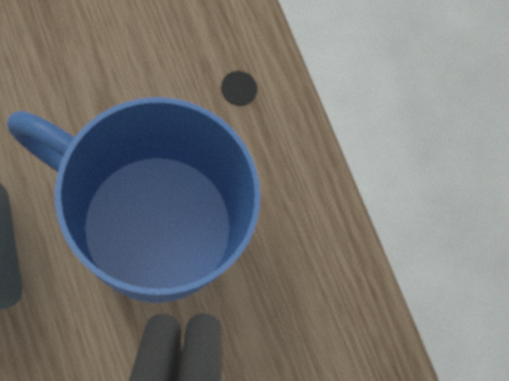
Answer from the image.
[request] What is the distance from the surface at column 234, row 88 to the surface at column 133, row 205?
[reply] About 94 millimetres.
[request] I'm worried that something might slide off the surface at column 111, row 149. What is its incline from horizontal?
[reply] About 89 degrees.
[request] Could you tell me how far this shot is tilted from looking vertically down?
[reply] About 18 degrees.
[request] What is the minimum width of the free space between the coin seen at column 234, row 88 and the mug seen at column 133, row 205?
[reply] About 46 millimetres.
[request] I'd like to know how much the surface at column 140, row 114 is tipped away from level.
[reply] About 90 degrees.
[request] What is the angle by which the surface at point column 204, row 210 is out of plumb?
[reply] About 90 degrees.
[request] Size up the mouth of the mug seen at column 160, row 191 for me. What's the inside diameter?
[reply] About 80 millimetres.
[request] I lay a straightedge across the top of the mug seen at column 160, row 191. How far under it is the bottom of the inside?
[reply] About 77 millimetres.
